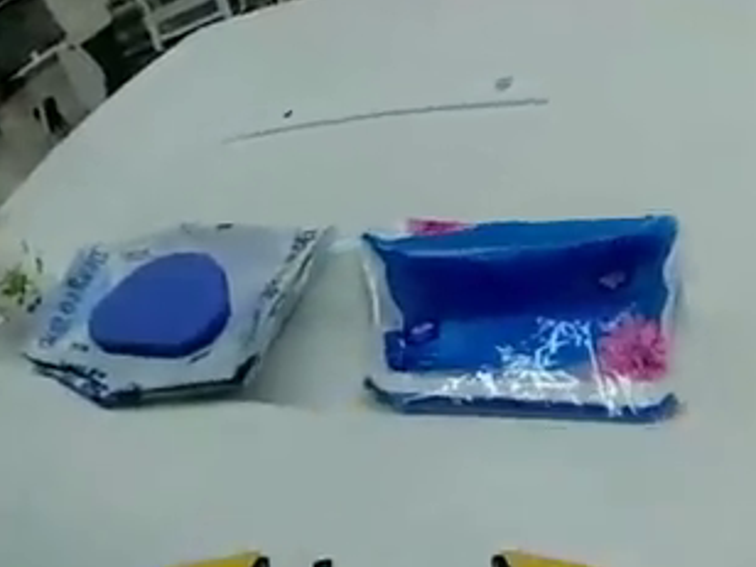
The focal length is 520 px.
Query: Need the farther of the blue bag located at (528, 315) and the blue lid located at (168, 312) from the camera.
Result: the blue lid
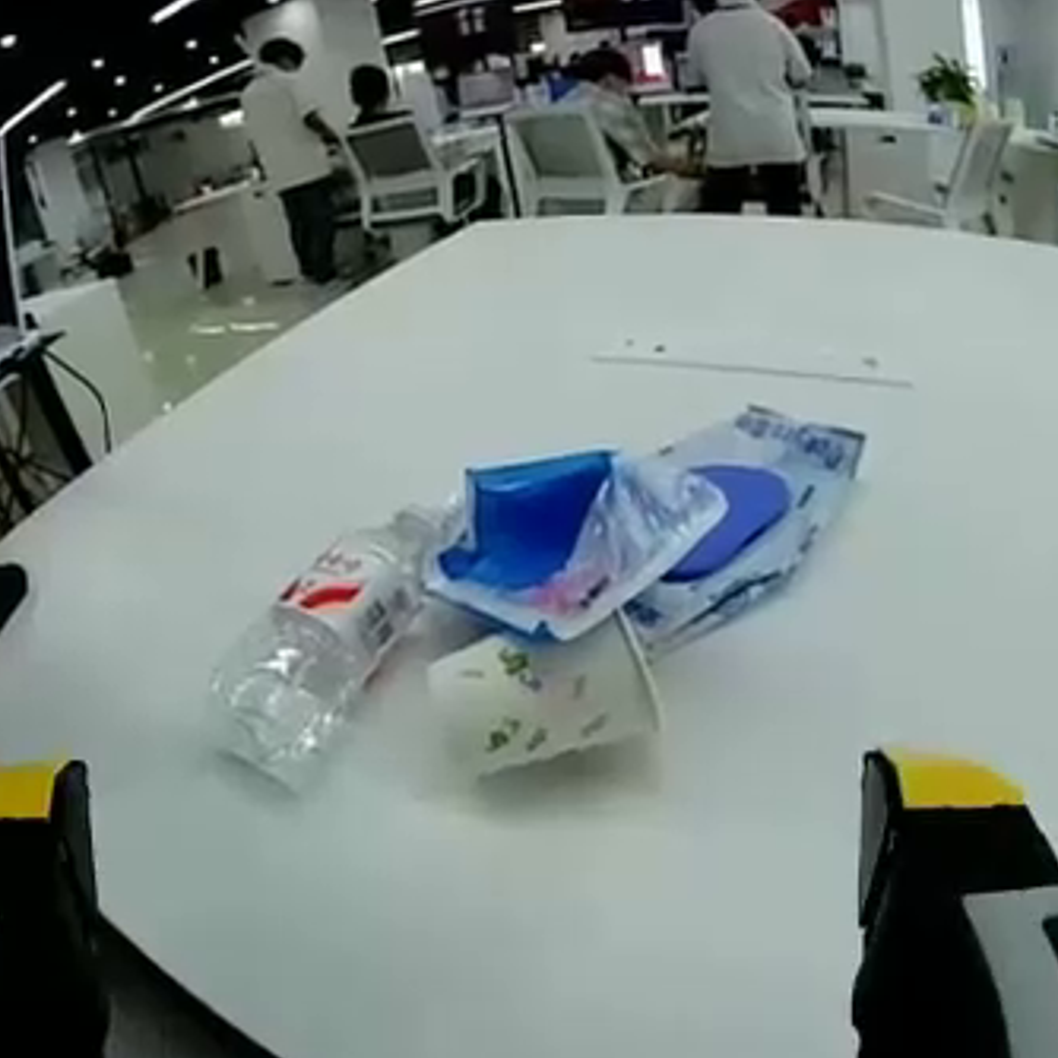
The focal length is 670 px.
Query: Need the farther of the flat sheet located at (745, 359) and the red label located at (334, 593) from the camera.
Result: the flat sheet
